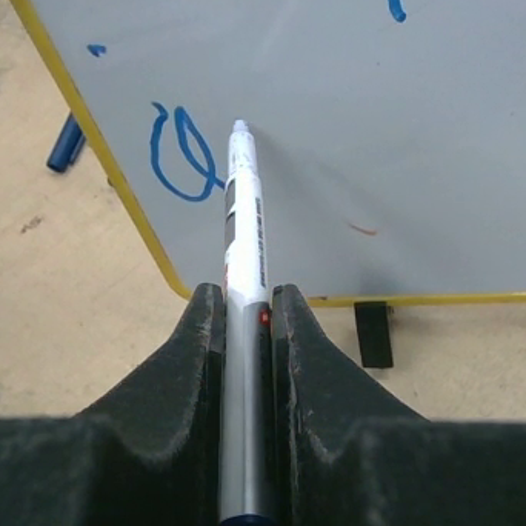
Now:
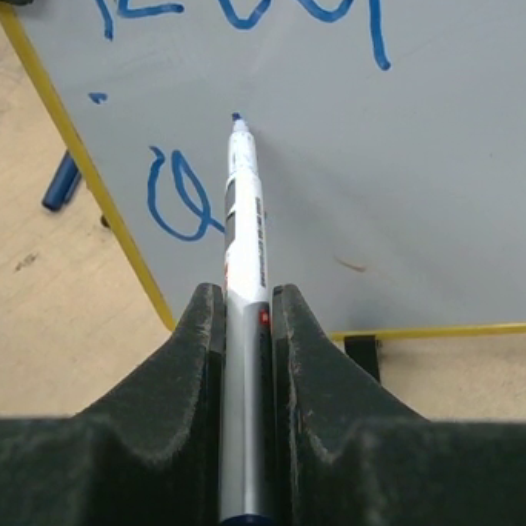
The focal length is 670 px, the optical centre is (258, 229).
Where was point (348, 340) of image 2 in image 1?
[358, 306]
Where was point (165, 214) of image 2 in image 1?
[169, 173]
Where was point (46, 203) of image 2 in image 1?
[51, 164]
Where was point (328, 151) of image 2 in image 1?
[339, 110]
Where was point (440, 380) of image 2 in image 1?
[454, 346]
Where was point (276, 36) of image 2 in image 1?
out of view
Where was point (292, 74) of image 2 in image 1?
[302, 27]
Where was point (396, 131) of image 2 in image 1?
[411, 88]
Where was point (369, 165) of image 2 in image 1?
[383, 124]
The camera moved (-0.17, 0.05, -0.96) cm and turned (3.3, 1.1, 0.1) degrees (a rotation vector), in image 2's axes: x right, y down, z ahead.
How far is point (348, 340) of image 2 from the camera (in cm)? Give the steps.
In image 1: (358, 306)
Lens distortion: small
Without the rotation = (358, 306) rotated by (-3.3, -1.1, -0.1) degrees = (346, 345)
Shift in y = 345 - 340 = 5 px, too small to triangulate
Estimated depth: about 28.1 cm
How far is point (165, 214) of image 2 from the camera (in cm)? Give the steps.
In image 1: (169, 173)
Lens distortion: small
Without the rotation = (169, 173) rotated by (-3.3, -1.1, -0.1) degrees = (156, 212)
Shift in x = 156 - 165 = -9 px, too small to triangulate
Estimated depth: about 25.0 cm
